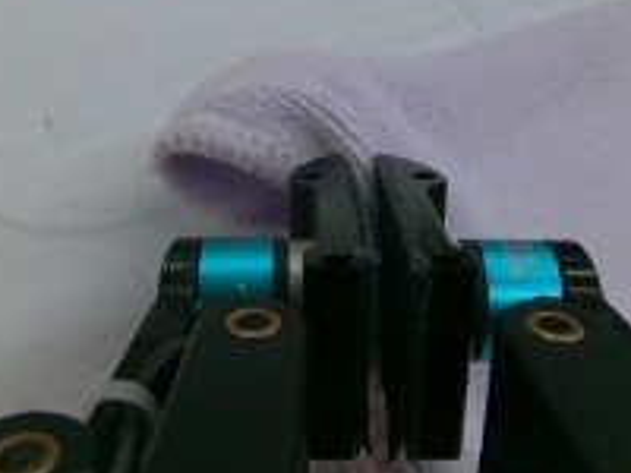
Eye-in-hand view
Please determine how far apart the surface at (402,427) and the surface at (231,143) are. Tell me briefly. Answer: Roughly 1.9 inches.
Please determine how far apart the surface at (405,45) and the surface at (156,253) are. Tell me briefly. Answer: Roughly 3.6 inches.
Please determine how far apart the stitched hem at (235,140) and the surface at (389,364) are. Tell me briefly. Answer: Roughly 1.7 inches.
